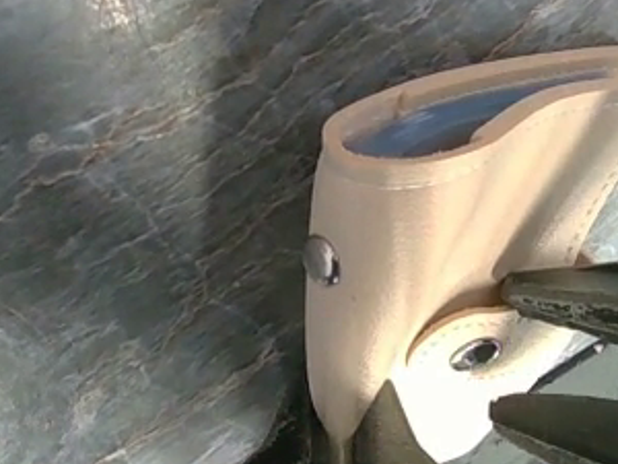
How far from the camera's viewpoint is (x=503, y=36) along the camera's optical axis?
12.1 centimetres

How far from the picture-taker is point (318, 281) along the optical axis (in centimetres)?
10.4

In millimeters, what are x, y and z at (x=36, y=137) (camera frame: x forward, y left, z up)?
(89, 29, 10)

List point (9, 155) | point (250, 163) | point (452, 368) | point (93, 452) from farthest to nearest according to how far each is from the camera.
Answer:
point (452, 368) > point (93, 452) > point (250, 163) > point (9, 155)

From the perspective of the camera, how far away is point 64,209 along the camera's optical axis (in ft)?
0.319

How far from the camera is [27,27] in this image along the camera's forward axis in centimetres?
8.1

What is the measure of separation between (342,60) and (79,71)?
0.115 feet

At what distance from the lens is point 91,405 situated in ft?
0.401

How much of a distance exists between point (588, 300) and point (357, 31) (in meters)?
0.056

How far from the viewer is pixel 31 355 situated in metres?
0.109

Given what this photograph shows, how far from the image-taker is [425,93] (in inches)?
4.46

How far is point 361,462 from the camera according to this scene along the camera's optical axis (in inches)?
3.86

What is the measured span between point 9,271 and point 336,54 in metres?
0.049

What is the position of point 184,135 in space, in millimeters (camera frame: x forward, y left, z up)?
(100, 15, 12)

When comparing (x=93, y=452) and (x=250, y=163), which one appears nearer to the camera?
(x=250, y=163)

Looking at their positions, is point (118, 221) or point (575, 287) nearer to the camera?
point (118, 221)

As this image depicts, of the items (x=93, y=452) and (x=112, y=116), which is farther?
(x=93, y=452)

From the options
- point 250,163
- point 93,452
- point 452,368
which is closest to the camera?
point 250,163

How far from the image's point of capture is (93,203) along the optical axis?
99mm

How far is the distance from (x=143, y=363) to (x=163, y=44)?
0.052m

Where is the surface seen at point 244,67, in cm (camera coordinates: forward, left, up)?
(9.9, 0.8, 2.0)

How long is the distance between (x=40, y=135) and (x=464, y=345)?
0.089 metres

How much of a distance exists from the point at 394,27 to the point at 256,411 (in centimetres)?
7.6
